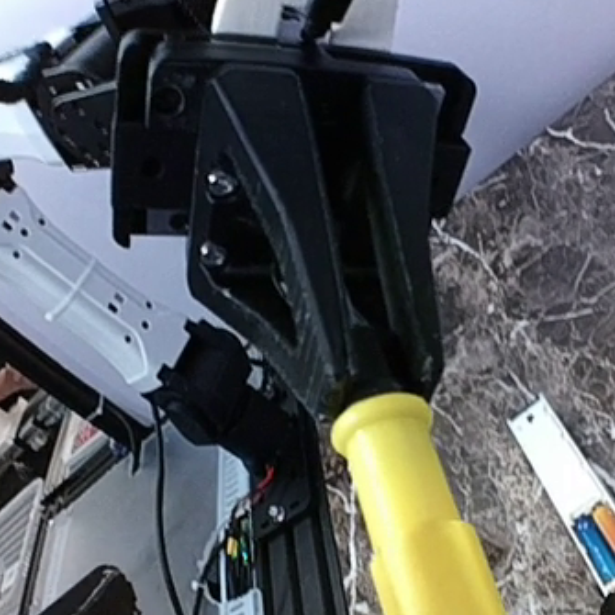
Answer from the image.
(1) From the camera's perspective, should a hand pushing the orange battery at pixel (604,518) sideways away from the gripper start on its left or right side?
Solution: left
(2) Compared with panning right, does panning the camera left carry less or more chance of the blue battery at pixel (601,555) blocking the middle of the view?
Solution: less
